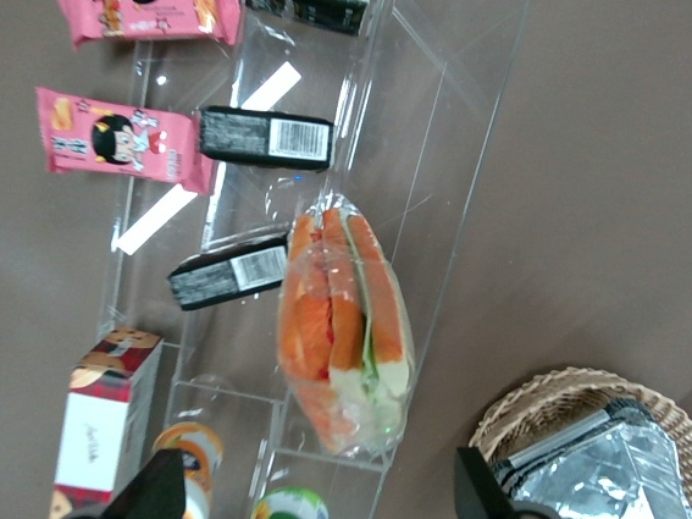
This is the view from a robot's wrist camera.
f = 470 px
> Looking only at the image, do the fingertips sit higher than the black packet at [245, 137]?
No.
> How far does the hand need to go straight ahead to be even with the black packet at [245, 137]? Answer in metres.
About 0.120m.
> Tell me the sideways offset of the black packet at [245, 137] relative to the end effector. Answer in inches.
Left: 2.0in.
